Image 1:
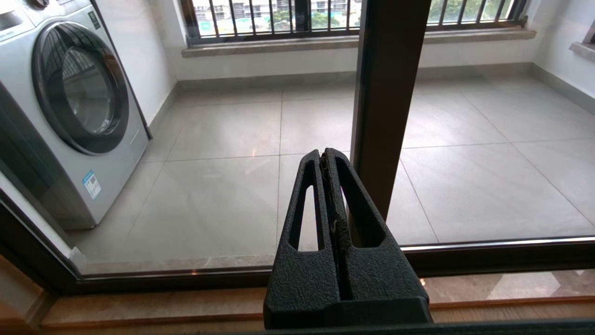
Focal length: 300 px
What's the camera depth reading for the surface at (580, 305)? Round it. Roughly 29 inches.
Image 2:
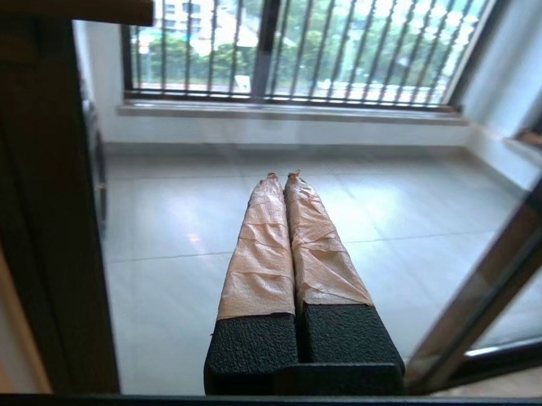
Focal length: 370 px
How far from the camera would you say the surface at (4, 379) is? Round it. Roughly 19 inches.
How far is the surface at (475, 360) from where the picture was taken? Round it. Roughly 46 inches.
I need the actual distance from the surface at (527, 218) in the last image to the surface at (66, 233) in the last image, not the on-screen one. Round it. Roughly 33 inches.
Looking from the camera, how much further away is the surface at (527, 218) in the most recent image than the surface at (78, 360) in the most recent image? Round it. Roughly 5 inches.
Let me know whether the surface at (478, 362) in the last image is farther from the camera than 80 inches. No.
